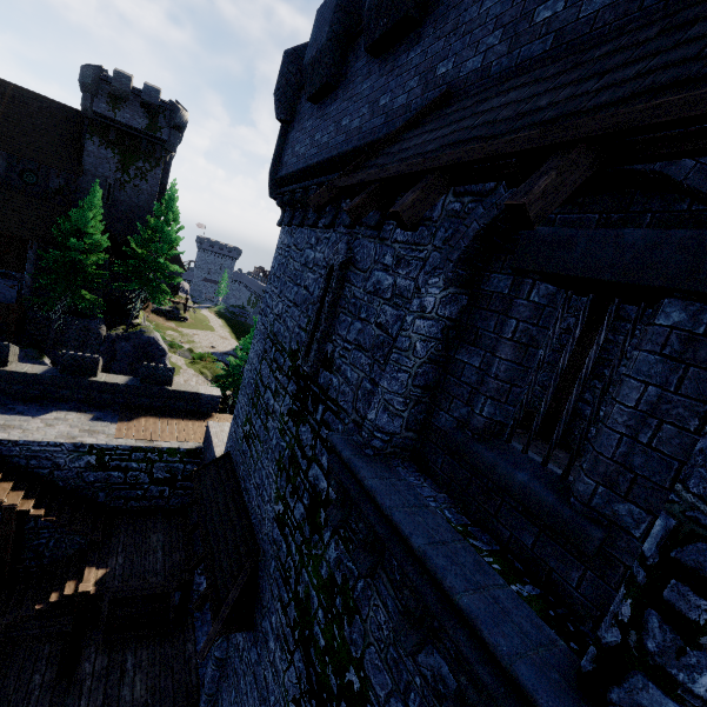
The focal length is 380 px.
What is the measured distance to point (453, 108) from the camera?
423 centimetres

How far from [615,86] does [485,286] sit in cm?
244

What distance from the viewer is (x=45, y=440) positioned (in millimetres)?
12637

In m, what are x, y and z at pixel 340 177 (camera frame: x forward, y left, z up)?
(5.12, 0.18, 2.37)

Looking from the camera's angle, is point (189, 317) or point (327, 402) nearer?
point (327, 402)

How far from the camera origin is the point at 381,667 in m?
4.48

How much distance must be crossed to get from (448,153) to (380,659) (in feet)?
18.2

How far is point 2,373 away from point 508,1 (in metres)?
18.9

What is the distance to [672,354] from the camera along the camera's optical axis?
296 centimetres

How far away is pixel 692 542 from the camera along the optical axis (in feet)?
7.33

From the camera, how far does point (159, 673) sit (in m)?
10.3

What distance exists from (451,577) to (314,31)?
10634 millimetres

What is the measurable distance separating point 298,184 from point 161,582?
12925 millimetres

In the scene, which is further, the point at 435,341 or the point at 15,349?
the point at 15,349

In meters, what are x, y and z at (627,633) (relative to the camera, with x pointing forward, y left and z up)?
(2.41, -1.74, -1.78)

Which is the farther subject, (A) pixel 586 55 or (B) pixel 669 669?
(A) pixel 586 55

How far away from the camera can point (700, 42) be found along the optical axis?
2.12 meters

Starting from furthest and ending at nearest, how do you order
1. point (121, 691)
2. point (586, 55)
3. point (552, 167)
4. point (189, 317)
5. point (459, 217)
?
point (189, 317)
point (121, 691)
point (459, 217)
point (586, 55)
point (552, 167)

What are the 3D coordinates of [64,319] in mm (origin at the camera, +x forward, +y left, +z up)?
(31917, 24985, 2901)

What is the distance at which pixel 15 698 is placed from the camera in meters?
10.5

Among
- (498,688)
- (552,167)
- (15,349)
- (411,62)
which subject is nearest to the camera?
(552,167)

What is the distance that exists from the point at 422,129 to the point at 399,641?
5646mm

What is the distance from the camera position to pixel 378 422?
509 centimetres
